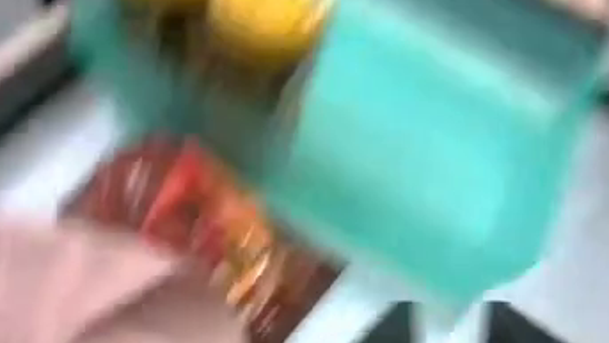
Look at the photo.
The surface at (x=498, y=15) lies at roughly 38.1 centimetres from the camera.
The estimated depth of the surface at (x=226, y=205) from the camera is 31.2 centimetres.
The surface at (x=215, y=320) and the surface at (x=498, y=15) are 26.8 centimetres apart.
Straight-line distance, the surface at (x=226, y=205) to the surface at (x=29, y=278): 9.5 centimetres.
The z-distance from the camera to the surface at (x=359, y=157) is 35.6 centimetres.
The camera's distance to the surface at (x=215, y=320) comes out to 26.9 centimetres.
